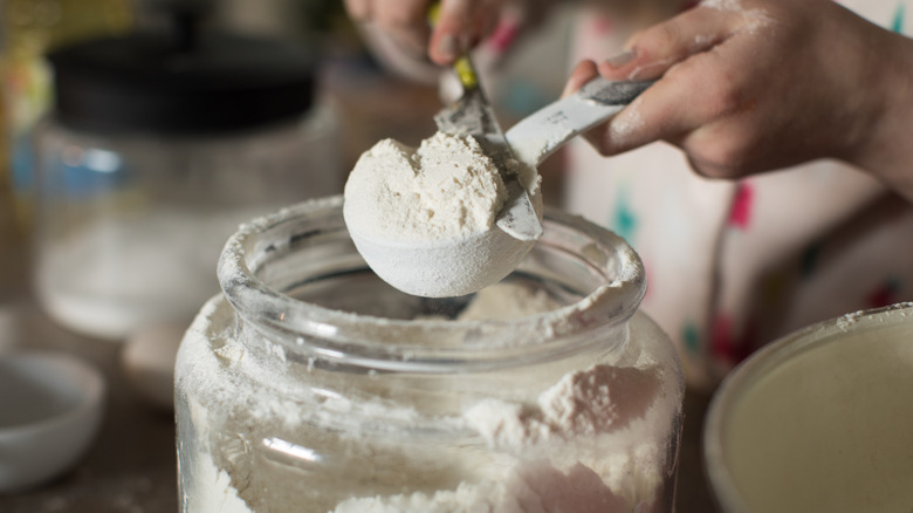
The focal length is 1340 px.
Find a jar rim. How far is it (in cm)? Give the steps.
Location: (464, 333)
Endpoints: (221, 287), (632, 312)
Size in the image = sqrt((632 - 221)^2 + (312 - 287)^2) = 412 px
Physical size: about 12.6 cm
Distance from the camera = focal length * physical size / size in the image = 1340 * 12.6 / 412 = 41.0 cm
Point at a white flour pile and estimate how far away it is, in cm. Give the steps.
Location: (424, 190)
Endpoints: (345, 197), (503, 184)
Size in the image = sqrt((503 - 345)^2 + (197 - 184)^2) = 159 px
Physical size: about 5.1 cm
Distance from the camera = focal length * physical size / size in the image = 1340 * 5.1 / 159 = 43.0 cm
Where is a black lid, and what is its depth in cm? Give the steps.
Location: (182, 82)
Endpoints: (55, 84), (313, 80)
Size in the image = sqrt((313 - 55)^2 + (84 - 80)^2) = 258 px
Physical size: about 14.6 cm
Distance from the camera = focal length * physical size / size in the image = 1340 * 14.6 / 258 = 75.8 cm
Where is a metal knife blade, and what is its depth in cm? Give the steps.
Location: (495, 148)
Endpoints: (455, 63), (533, 239)
Size in the image = sqrt((533 - 455)^2 + (239 - 63)^2) = 193 px
Physical size: about 6.8 cm
Distance from the camera = focal length * physical size / size in the image = 1340 * 6.8 / 193 = 47.2 cm
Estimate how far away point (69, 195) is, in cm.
82.5
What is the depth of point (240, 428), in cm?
42.4
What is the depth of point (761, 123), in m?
0.49
